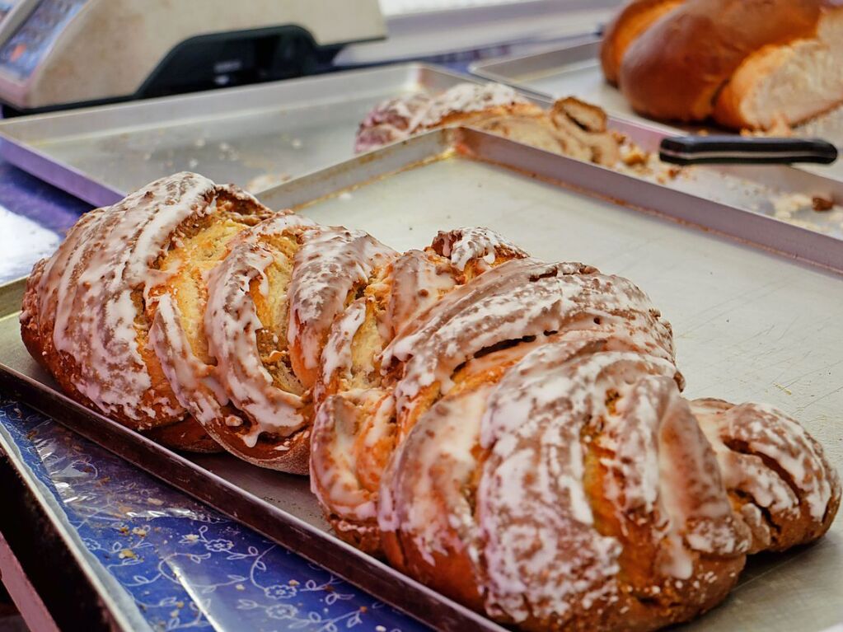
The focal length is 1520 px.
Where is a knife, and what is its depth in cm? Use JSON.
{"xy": [746, 150], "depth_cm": 105.9}
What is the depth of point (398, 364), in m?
0.683
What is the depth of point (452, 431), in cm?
63.8
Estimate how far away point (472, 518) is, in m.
0.622
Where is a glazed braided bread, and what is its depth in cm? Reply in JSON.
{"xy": [216, 311], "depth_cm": 71.5}
